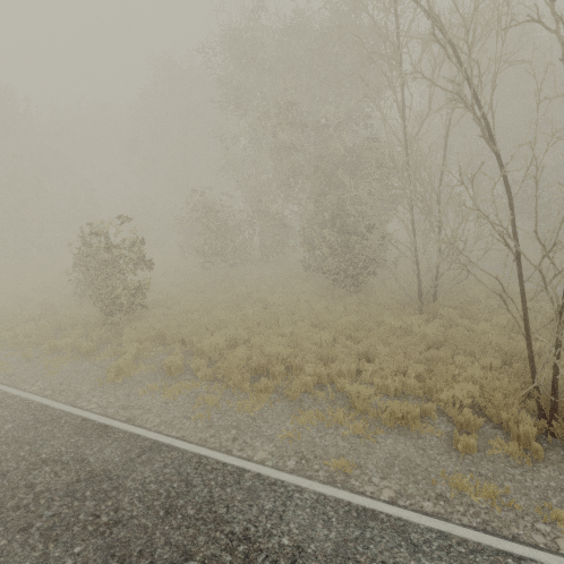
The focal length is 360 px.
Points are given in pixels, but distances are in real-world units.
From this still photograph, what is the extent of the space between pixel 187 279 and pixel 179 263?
14.0 ft

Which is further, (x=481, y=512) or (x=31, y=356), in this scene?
(x=31, y=356)

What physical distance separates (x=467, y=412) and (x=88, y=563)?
621 cm

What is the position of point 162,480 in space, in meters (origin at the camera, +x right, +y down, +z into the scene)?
(-1.78, 2.92, 5.31)

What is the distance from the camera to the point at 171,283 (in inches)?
689

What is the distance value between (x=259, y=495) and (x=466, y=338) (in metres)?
7.34

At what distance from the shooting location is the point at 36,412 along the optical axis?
7035mm

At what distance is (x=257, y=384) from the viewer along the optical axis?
7919 mm

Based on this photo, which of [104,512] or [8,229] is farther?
[8,229]

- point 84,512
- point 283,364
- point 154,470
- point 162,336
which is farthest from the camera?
point 162,336

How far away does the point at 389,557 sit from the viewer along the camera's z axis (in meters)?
4.27

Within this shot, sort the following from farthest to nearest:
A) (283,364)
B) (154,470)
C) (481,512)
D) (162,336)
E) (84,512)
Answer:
(162,336) → (283,364) → (154,470) → (481,512) → (84,512)

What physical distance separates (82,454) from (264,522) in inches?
129

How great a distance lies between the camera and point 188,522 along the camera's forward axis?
4.62 meters

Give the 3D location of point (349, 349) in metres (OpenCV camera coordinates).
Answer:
(1.84, 1.87, 10.38)

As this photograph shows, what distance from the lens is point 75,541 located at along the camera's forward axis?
14.1ft

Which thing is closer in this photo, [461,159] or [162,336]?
[162,336]

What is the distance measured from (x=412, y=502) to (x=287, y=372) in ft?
13.5

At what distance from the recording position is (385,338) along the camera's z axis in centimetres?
1053

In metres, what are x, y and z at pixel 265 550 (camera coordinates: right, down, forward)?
(-0.21, 3.10, 4.28)

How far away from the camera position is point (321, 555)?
14.0ft

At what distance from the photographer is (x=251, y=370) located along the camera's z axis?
29.0 feet
